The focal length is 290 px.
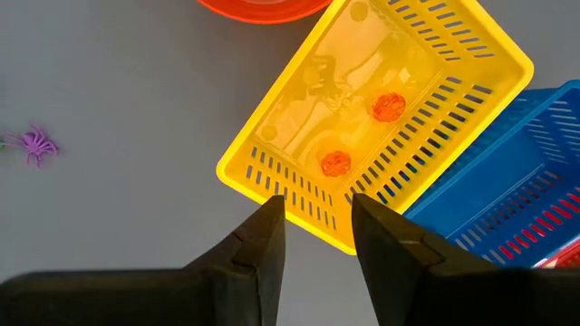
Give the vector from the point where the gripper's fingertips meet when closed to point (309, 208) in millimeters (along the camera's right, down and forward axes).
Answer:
(4, 12, 87)

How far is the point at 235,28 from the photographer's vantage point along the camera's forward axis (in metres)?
0.189

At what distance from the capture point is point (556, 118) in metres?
0.190

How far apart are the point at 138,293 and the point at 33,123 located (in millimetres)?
231

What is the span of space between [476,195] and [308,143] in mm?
158

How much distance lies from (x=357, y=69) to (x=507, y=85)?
88mm

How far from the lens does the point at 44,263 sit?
9.49 inches

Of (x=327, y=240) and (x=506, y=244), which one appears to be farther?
(x=506, y=244)

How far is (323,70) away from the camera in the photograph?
201 millimetres

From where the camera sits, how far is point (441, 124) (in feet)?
0.625

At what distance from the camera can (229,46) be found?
19.3 centimetres

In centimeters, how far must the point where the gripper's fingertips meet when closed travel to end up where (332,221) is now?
9.8

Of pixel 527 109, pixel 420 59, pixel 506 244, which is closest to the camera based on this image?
pixel 527 109

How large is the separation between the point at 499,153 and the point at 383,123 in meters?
0.107

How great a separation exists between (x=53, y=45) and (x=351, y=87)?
19.5 cm

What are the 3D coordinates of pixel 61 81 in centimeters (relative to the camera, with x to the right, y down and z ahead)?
(-14.9, -5.4, 19.1)

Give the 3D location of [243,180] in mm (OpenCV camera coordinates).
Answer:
(-26, 10, 172)

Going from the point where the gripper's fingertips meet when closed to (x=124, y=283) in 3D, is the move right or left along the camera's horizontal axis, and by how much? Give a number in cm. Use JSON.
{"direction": "left", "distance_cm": 3.0}

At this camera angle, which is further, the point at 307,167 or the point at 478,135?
the point at 307,167

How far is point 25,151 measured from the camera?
0.205 metres

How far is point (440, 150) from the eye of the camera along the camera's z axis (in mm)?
180

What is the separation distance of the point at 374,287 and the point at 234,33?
6.72 inches

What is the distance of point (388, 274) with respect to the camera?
2.95 inches

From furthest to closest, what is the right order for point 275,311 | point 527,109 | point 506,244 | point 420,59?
point 506,244 > point 420,59 > point 527,109 > point 275,311

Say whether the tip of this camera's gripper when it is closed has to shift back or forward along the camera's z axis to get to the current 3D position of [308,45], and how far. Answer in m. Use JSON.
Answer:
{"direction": "forward", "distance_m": 0.034}

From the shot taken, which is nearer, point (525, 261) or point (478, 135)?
point (478, 135)

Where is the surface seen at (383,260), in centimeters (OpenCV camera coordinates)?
(2.5, 2.5, 7.7)
